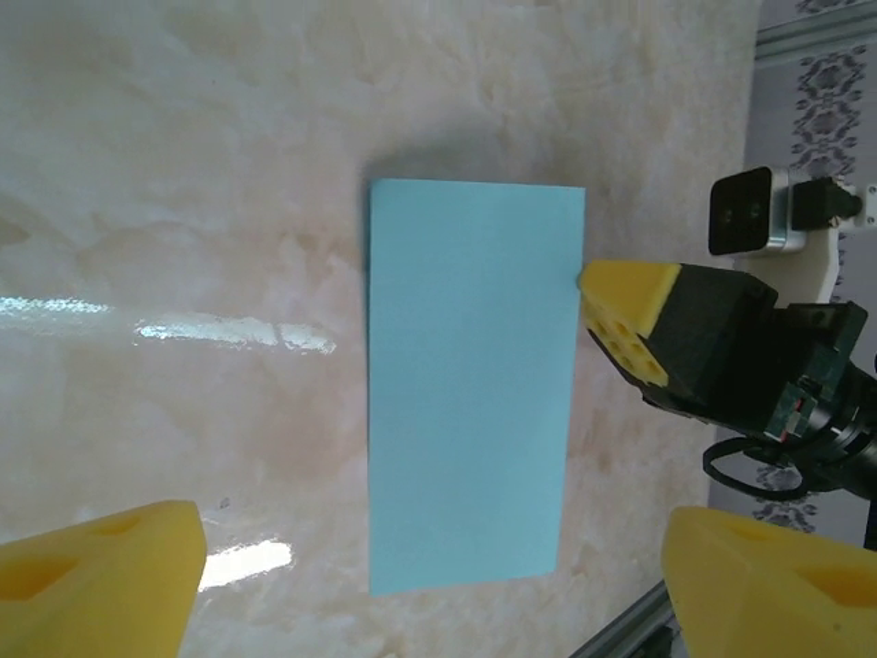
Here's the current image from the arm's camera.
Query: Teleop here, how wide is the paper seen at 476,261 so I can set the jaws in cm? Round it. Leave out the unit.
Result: 9
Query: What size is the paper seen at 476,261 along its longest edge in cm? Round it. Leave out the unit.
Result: 19
